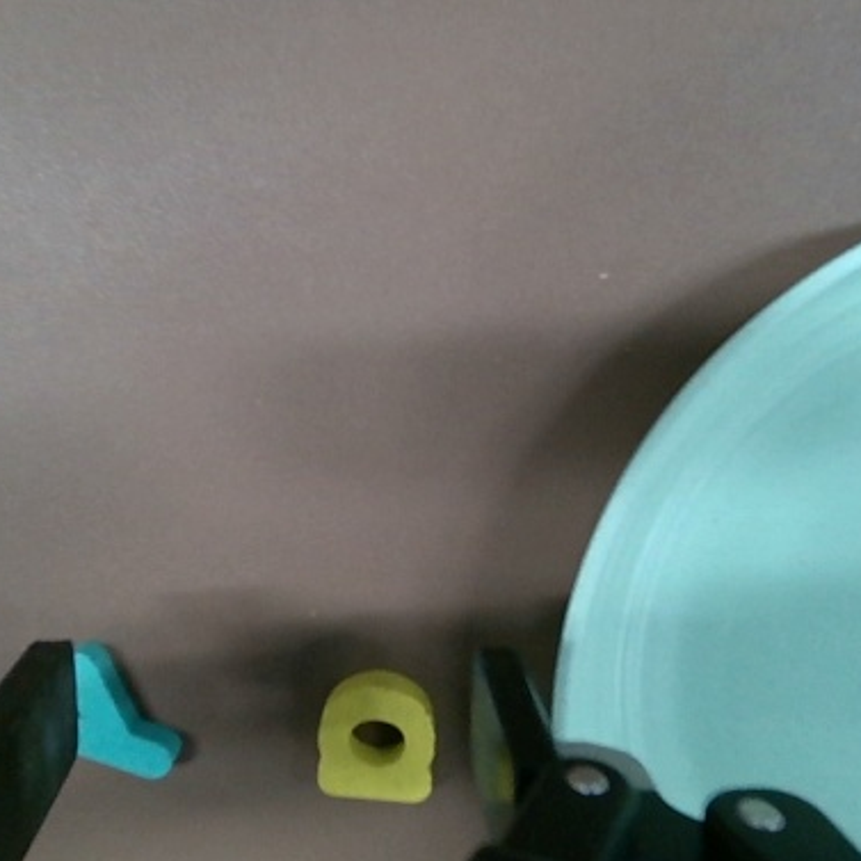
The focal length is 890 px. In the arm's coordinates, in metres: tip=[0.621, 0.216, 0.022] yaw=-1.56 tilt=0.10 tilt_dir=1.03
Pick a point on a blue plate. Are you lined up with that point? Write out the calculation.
Blue plate: at (818, 608)
Going straight down, the gripper lands at: (298, 632)
Offset right in the picture ≈ 0.105 m
Offset up in the picture ≈ 0.008 m
Picture right, in the arm's axes = (cos(yaw), sin(yaw)) = (cos(-1.56), sin(-1.56)) = (0.011, -1.000)
Picture up, in the arm's axes = (-sin(yaw), cos(yaw)) = (1.000, 0.011)
Move = offset right × picture right + offset up × picture up = 0.105 × (0.011, -1.000) + 0.008 × (1.000, 0.011) = (0.009, -0.105) m
New position = tip + move = (0.621, 0.216) + (0.009, -0.105) = (0.630, 0.111) m
Length of the move = √(0.009² + (-0.105)²) = 0.105 m
Lined up (within 0.02 m)? 0.105 ≥ 0.02, so no
